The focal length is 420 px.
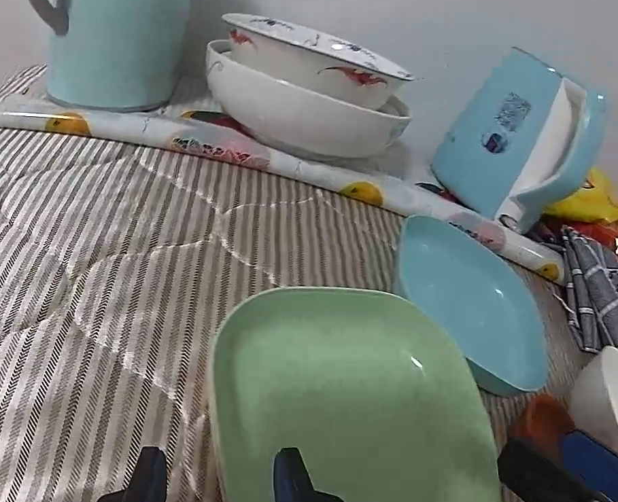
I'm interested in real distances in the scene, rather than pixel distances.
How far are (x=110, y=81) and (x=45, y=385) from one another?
273 mm

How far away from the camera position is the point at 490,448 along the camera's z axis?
0.600ft

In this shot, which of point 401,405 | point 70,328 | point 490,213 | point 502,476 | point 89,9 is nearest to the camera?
point 502,476

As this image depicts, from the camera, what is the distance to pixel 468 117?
433 millimetres

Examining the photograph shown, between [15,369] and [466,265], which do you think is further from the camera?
[466,265]

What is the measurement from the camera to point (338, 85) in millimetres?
315

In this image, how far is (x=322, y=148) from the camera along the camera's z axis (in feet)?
1.111

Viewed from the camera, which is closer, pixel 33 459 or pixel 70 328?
pixel 33 459

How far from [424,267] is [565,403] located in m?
0.179

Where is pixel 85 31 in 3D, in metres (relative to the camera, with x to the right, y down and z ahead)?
(-0.168, -0.198, 0.282)

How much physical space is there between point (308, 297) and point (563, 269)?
1.222 feet

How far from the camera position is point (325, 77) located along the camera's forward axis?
310 millimetres

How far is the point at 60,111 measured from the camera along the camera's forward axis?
0.929ft

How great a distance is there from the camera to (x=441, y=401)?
21.0 centimetres

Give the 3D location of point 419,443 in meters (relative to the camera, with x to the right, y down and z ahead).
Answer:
(0.062, 0.095, 0.196)

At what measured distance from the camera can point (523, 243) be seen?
1.334 feet

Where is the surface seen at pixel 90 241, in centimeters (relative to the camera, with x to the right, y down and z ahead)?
(-12.8, -1.0, 22.6)

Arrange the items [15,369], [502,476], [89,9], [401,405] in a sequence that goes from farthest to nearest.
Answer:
[89,9] > [401,405] > [15,369] > [502,476]

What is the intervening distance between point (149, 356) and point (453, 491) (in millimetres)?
169

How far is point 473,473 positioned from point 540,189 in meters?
0.295

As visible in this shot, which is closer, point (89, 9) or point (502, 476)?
point (502, 476)

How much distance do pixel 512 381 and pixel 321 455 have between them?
17.2cm

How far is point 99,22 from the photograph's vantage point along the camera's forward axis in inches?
11.02
